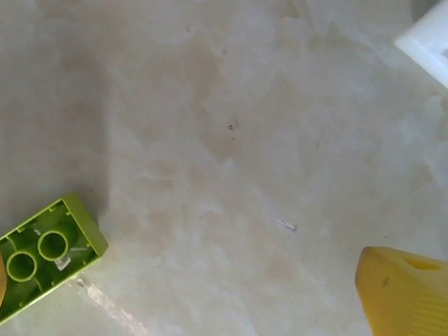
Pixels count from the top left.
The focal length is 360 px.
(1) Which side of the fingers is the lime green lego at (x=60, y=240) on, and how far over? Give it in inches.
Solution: I'd say 2.1 inches to the left.
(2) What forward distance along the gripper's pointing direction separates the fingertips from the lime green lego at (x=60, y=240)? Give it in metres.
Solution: Approximately 0.057 metres.
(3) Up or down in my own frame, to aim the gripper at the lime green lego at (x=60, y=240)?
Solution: Move the gripper down.
